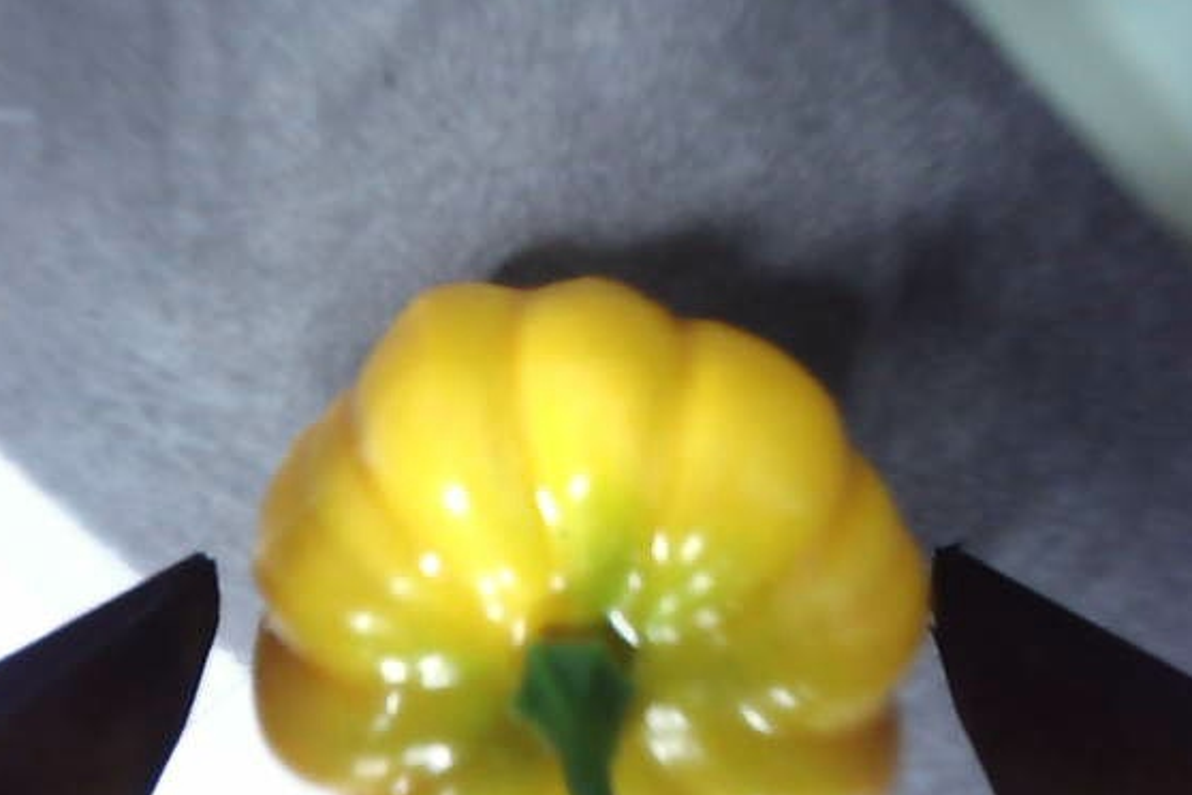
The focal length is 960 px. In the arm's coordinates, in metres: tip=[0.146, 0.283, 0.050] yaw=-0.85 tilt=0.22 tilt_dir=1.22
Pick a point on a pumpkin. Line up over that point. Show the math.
Pumpkin: pixel (588, 558)
Where the gripper would land: (580, 583)
Error right in the picture ≈ 0.003 m
Error up in the picture ≈ 0.014 m
Picture right, in the arm's axes = (cos(yaw), sin(yaw)) = (cos(-0.85), sin(-0.85)) = (0.660, -0.751)
Picture up, in the arm's axes = (-sin(yaw), cos(yaw)) = (0.751, 0.660)
Move = error right × picture right + error up × picture up = 0.003 × (0.660, -0.751) + 0.014 × (0.751, 0.660) = (0.012, 0.007) m
New position = tip + move = (0.146, 0.283) + (0.012, 0.007) = (0.158, 0.290) m
Length of the move = √(0.012² + 0.007²) = 0.014 m
Already lined up (within 0.02 m)? 0.014 < 0.02, so yes
